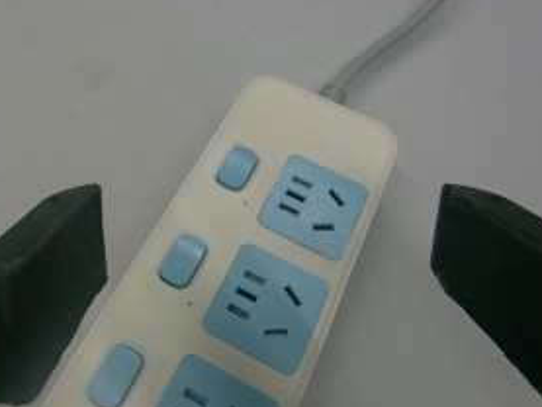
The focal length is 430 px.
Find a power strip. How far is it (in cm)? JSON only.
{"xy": [202, 345], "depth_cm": 13.7}
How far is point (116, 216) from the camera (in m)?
0.186
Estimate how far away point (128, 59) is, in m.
0.223
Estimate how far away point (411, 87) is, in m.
0.225
